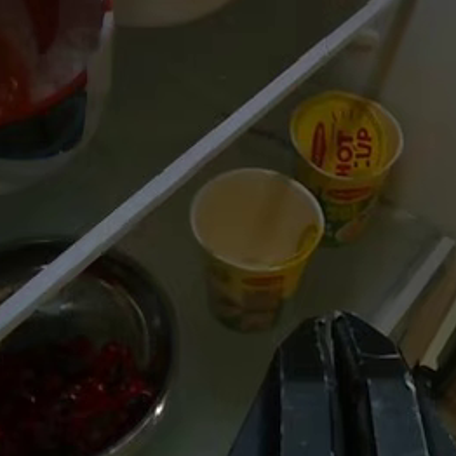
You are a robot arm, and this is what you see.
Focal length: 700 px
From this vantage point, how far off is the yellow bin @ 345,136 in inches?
23.7 inches
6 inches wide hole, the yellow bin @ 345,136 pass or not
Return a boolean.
True
